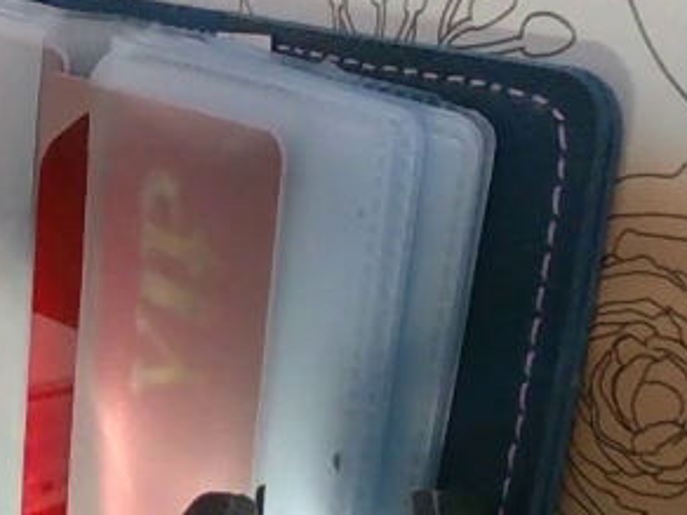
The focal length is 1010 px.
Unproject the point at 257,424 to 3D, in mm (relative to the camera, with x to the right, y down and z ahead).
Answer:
(-9, 18, 111)

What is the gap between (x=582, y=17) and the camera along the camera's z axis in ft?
0.284

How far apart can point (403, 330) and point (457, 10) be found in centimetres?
3.1

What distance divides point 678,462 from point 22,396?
10.4cm

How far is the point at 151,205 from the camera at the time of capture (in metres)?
0.123

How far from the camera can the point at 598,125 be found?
8.5cm

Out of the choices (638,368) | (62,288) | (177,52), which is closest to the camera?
(638,368)

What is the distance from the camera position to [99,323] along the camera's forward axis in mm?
134

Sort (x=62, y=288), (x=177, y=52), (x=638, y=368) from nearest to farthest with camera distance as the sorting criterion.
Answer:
1. (x=638, y=368)
2. (x=177, y=52)
3. (x=62, y=288)

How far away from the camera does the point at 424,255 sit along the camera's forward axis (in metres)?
0.094

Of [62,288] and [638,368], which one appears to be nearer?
[638,368]

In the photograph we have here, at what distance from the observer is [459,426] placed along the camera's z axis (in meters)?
0.097

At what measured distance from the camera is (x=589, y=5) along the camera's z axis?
8.6 cm

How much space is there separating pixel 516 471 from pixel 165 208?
0.172 feet

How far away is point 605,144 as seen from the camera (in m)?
0.085

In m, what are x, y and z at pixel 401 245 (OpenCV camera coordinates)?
(0.005, -0.001, 0.094)

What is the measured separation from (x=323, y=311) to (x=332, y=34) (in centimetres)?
3.1

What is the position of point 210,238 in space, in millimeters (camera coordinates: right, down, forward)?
(-15, -2, 114)

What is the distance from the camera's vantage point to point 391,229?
9.4 cm

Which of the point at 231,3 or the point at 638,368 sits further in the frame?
the point at 231,3

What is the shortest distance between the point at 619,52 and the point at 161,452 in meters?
0.075
